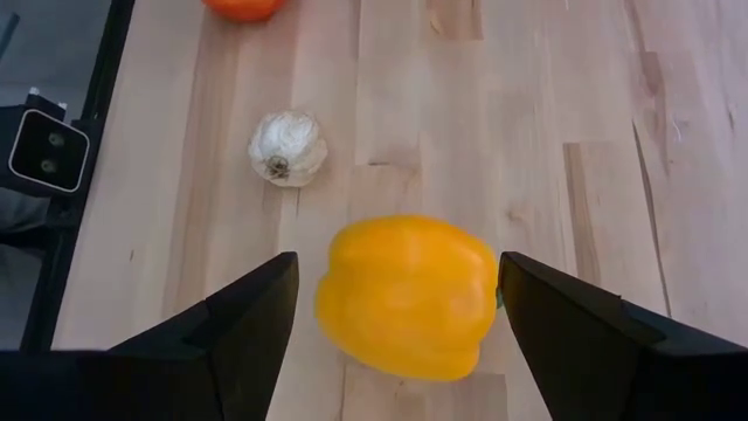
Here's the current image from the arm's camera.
For this image, determine the depth of the yellow pepper. Round it. Reply in plain English. About 15 cm.
Is the yellow pepper small enough across to fit a 3 cm opening? Return a boolean. False
From this photo, how wide is the garlic? Round it. Reply in plain English. Looks like 4 cm.
What depth would a depth sensor at the camera report for the garlic? Round it. Reply in plain English. Estimated at 21 cm.
